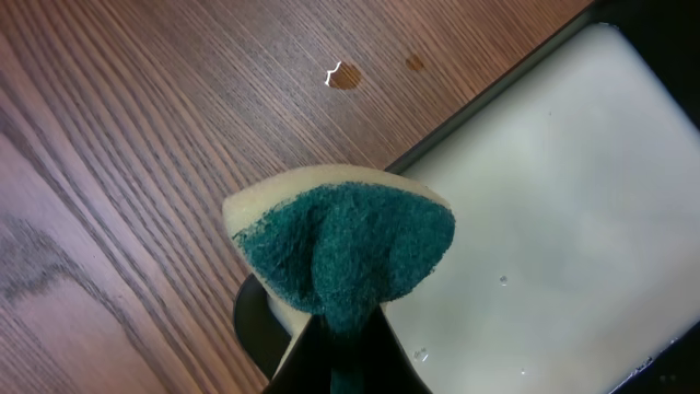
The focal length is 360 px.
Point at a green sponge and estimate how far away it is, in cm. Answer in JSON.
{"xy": [346, 245], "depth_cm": 8.0}
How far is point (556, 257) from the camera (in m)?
0.201
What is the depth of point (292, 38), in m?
0.205
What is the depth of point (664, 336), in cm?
20.0
